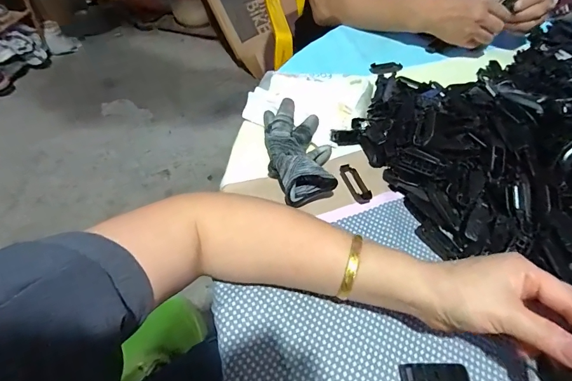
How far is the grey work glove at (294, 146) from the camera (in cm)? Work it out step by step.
Endpoints: (288, 98), (302, 206)
True size ≈ 12.6 cm
Size in the image = √((302 − 288)² + (206 − 98)²) = 109 px
Focal length ≈ 360 px
Depth = focal length × true size / size in the image = 360 × 12.6 / 109 = 41.6 cm
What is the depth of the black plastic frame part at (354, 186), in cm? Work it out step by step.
Endpoints: (342, 165), (367, 203)
True size ≈ 5.3 cm
Size in the image = √((367 − 342)² + (203 − 165)²) = 45 px
Depth = focal length × true size / size in the image = 360 × 5.3 / 45 = 42.4 cm
